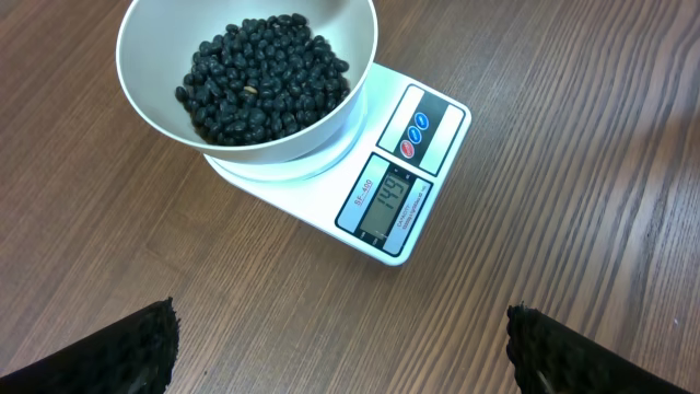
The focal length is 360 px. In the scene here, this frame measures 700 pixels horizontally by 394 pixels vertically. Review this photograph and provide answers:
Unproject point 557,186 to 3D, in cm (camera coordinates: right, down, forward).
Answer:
(17.6, -1.0, 30.2)

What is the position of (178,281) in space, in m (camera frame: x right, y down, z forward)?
(-0.137, 0.067, 0.281)

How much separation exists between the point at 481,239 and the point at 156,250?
26.6 cm

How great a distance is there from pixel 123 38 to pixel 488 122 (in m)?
0.29

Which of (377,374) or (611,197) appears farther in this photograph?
(611,197)

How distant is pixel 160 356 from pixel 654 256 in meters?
0.35

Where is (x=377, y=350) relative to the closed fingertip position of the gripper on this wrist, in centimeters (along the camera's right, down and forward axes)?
(2.1, 8.0, 16.9)

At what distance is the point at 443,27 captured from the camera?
35.2 centimetres

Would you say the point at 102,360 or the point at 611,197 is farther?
the point at 611,197

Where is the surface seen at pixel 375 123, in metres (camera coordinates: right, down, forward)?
(0.020, -0.062, 0.295)

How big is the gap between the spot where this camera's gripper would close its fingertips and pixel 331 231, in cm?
17.5

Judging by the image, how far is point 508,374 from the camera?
259 mm

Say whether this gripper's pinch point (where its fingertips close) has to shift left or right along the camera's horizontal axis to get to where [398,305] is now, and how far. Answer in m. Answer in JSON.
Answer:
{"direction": "right", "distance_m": 0.038}

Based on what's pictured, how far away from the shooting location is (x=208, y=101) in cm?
26.3

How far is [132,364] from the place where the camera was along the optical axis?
0.08 metres

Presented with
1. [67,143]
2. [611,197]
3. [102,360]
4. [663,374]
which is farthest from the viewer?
[67,143]

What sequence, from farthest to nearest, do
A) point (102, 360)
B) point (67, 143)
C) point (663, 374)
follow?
point (67, 143) → point (663, 374) → point (102, 360)

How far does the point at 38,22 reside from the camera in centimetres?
36.1

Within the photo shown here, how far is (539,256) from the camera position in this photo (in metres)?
0.28

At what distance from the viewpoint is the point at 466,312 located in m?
0.27

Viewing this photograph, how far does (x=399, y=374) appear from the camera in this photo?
0.851 feet

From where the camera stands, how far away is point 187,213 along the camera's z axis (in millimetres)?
298

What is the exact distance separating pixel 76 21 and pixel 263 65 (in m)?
0.24

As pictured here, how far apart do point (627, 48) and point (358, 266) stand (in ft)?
1.11

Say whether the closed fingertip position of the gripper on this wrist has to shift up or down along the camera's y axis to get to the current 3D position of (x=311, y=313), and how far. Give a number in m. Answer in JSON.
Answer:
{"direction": "down", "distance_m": 0.055}

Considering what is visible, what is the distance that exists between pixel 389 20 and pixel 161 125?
247 millimetres

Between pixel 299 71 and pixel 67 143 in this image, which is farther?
pixel 67 143
